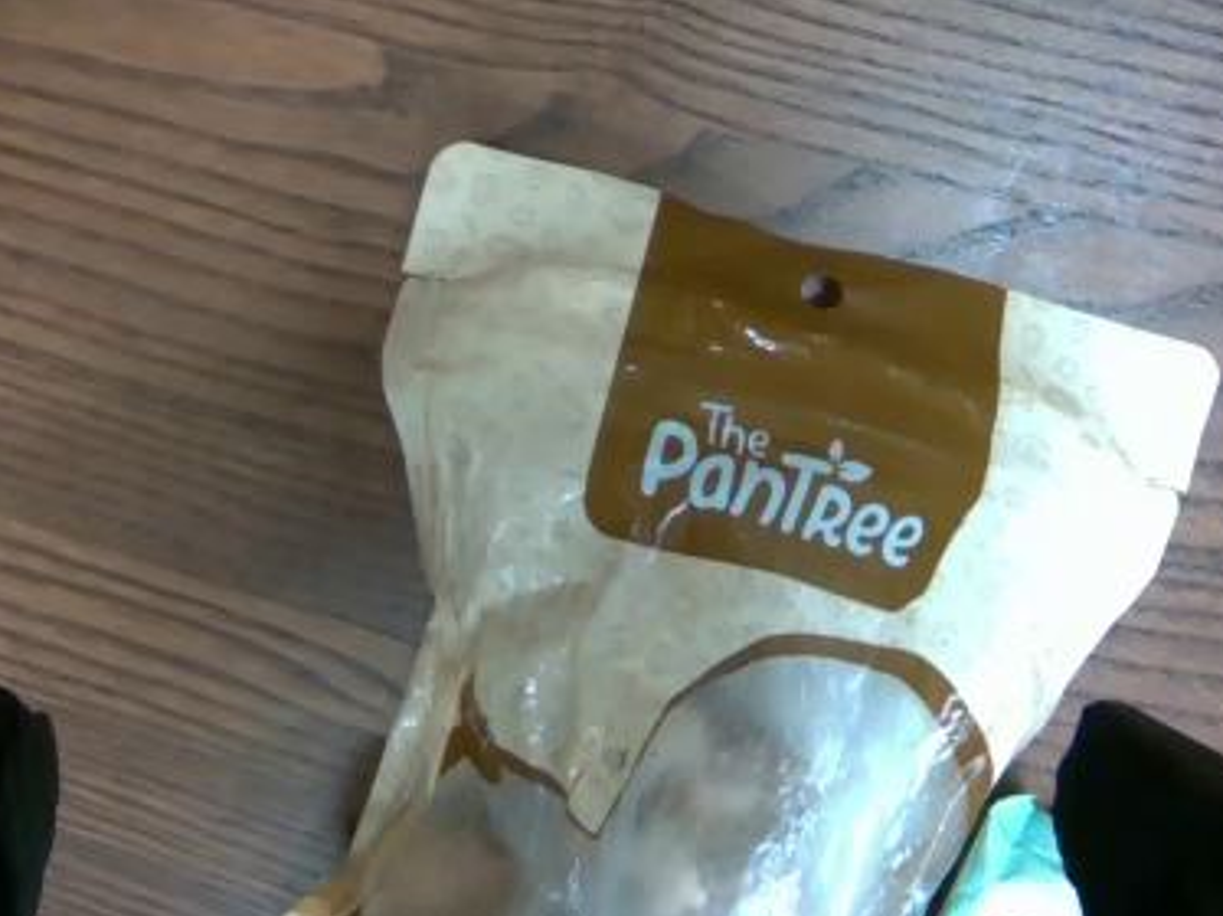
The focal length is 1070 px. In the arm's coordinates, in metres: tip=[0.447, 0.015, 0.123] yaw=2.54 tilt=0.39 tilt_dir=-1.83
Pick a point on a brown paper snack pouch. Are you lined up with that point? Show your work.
Brown paper snack pouch: pixel (796, 466)
Going straight down, the gripper lands at: (608, 526)
Error right in the image ≈ 0.031 m
Error up in the image ≈ 0.011 m
Image right, in the arm's axes = (cos(yaw), sin(yaw)) = (cos(2.54), sin(2.54)) = (-0.824, 0.566)
Image up, in the arm's axes = (-sin(yaw), cos(yaw)) = (-0.566, -0.824)
Move = error right × image right + error up × image up = 0.031 × (-0.824, 0.566) + 0.011 × (-0.566, -0.824) = (-0.032, 0.008) m
New position = tip + move = (0.447, 0.015) + (-0.032, 0.008) = (0.415, 0.023) m
Length of the move = √((-0.032)² + 0.008²) = 0.033 m
Lined up (within 0.02 m)? 0.033 ≥ 0.02, so no
